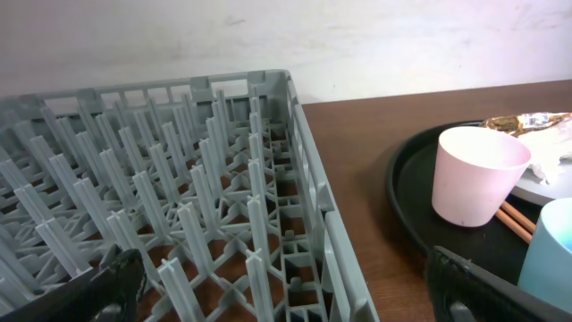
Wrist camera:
If this image were rotated 180 degrees, which side of the pink cup would the gripper be on, right or left?
[A] left
[B] right
[B] right
Measuring sideways from the pink cup, which edge of the frame, left or right, could a ruler reach in the shortest distance?
[A] right
[B] left
[A] right
